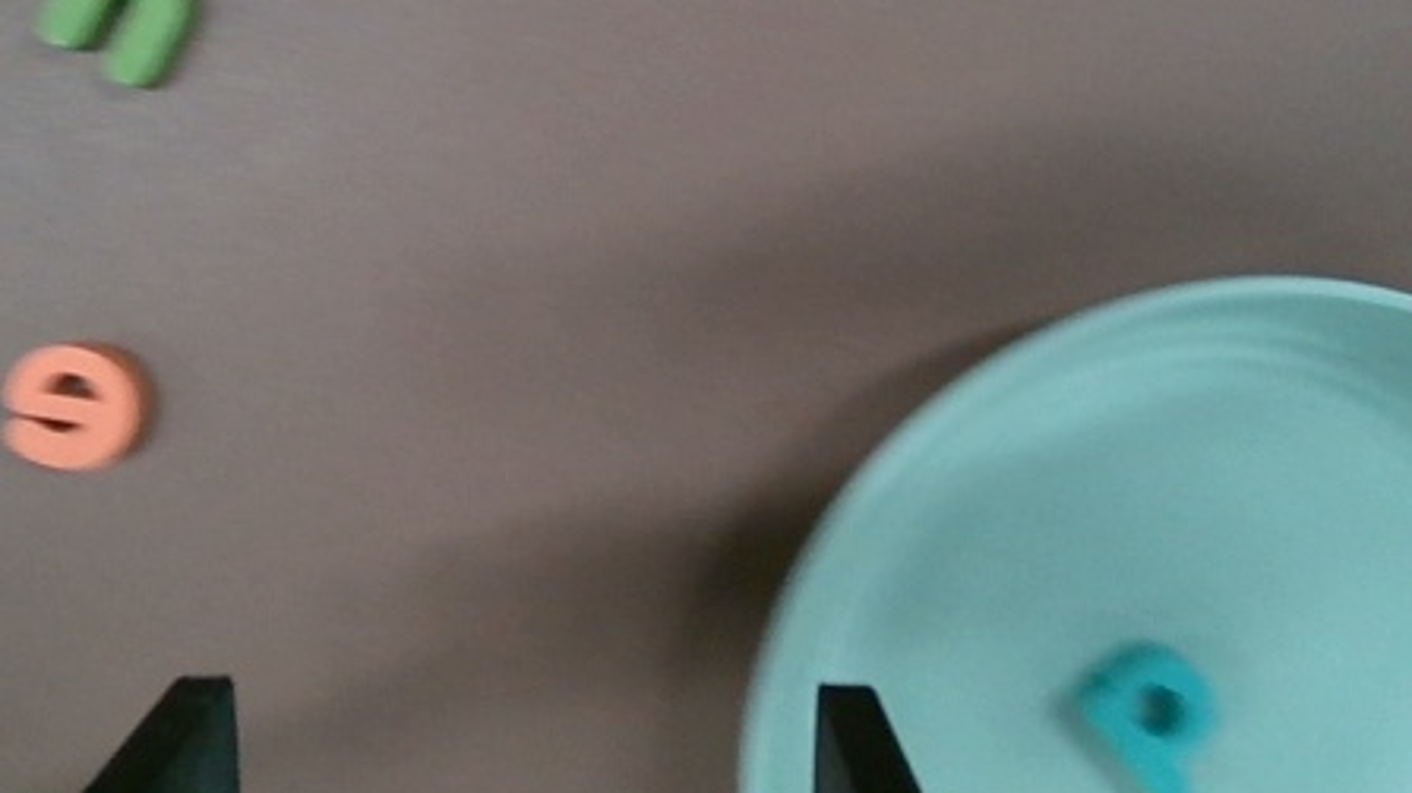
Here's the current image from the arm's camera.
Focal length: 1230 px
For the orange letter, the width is 2.8cm.
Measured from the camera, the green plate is 25.5cm away.
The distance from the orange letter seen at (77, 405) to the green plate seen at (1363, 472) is 26.7cm.
